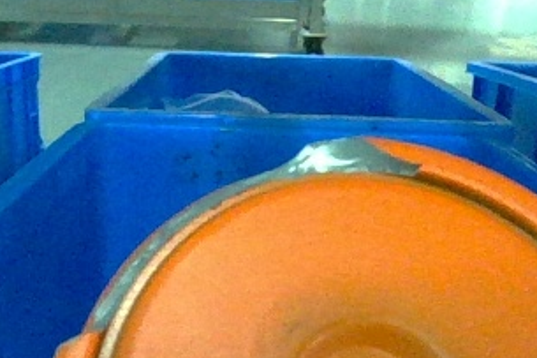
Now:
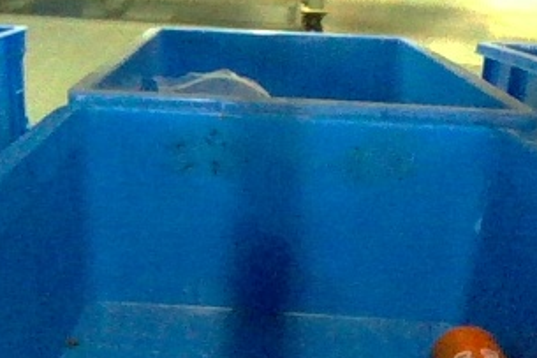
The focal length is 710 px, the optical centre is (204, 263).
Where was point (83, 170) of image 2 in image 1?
[100, 181]
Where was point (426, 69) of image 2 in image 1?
[418, 87]
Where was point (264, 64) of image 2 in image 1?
[265, 85]
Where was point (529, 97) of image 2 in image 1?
[514, 112]
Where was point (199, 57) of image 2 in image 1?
[204, 79]
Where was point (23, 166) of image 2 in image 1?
[50, 174]
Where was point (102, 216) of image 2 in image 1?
[117, 223]
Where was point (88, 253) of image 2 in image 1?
[105, 257]
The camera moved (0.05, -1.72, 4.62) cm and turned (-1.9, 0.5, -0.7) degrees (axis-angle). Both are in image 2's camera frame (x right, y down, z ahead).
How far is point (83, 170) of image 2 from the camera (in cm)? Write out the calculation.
Same point in image 1: (100, 181)
Lens distortion: small
Corrected for the turn = (100, 181) rotated by (1.9, -0.5, 0.7) degrees = (94, 156)
Parallax in y = 156 - 170 = -14 px
Pixels from centre = 156 - 263 = -107 px
Depth = (focal length * move down - pixels from centre * move ahead) / parallax = (710 * (-1.72) - (-107) * 4.62) / (-14) = (-1221.2 - (-494.34)) / (-14) = -726.86 / (-14) = 51.9 cm
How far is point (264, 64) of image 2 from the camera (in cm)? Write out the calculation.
Same point in image 1: (265, 85)
Lens distortion: small
Corrected for the turn = (265, 85) rotated by (1.9, -0.5, 0.7) degrees = (262, 61)
Parallax in y = 61 - 64 = -3 px, too small to triangulate
Depth by eye: about 95.0 cm
